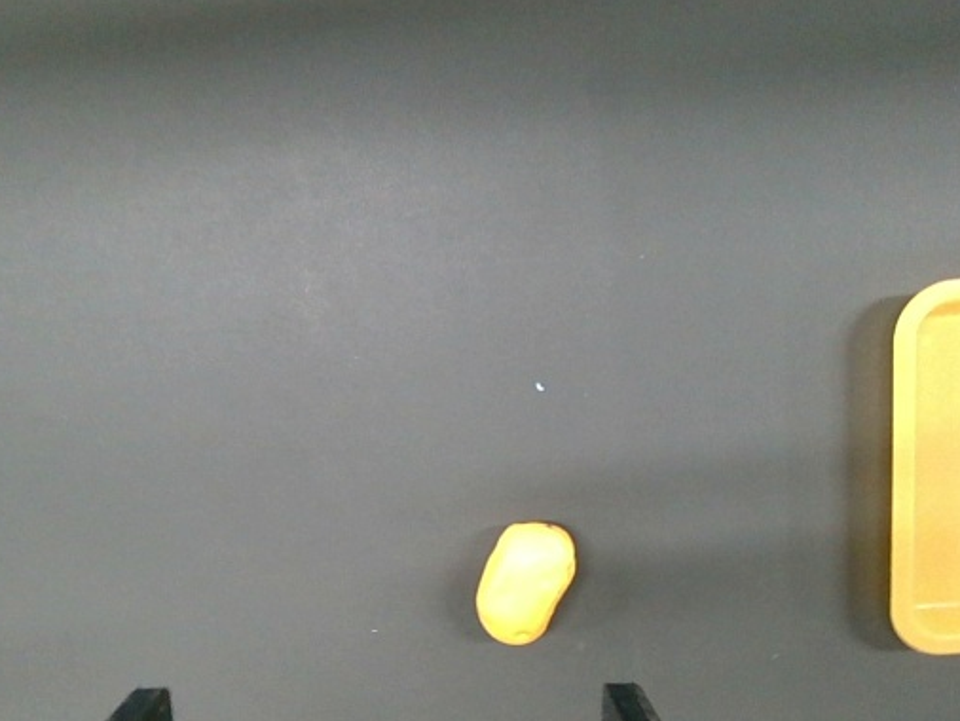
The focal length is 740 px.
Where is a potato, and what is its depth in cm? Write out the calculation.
Location: (526, 583)
Edges: (495, 640), (553, 524)
Size in pixels = √((553 - 495)² + (640 - 524)²) = 130 px
True size ≈ 9.6 cm
Distance from the camera = focal length × true size / size in pixels = 740 × 9.6 / 130 = 54.6 cm
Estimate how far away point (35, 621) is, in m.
0.591
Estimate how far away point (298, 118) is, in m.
0.513
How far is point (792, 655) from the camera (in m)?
0.561
